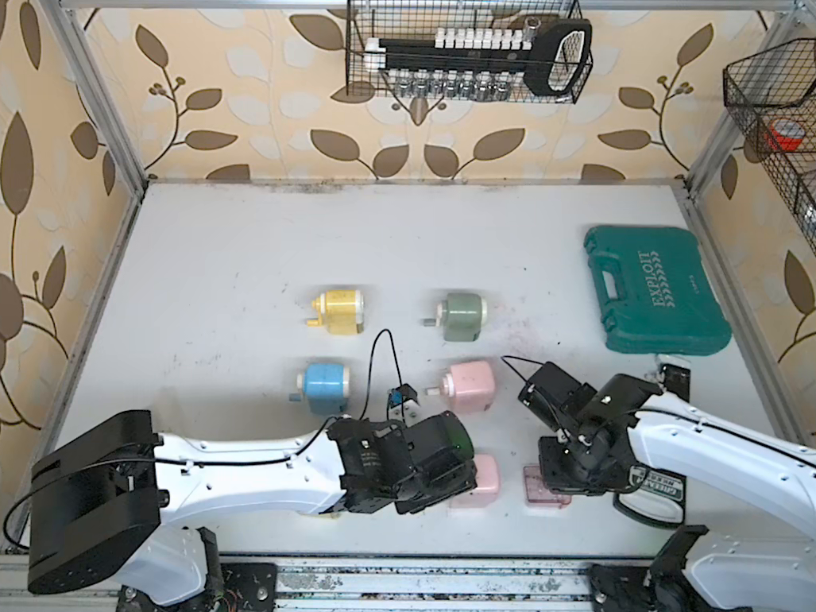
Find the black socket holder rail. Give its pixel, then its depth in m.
(553, 52), 0.844 m
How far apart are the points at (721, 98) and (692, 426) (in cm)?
57.8
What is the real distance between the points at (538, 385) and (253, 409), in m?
0.451
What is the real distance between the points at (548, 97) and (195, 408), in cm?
73.6
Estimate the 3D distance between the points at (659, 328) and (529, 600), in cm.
46.2
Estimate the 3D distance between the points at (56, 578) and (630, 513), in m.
0.716
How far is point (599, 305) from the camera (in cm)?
102.6
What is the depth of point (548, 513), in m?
0.826
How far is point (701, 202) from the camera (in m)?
1.266
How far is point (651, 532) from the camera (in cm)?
80.9
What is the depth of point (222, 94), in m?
1.101
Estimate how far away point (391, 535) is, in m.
0.809
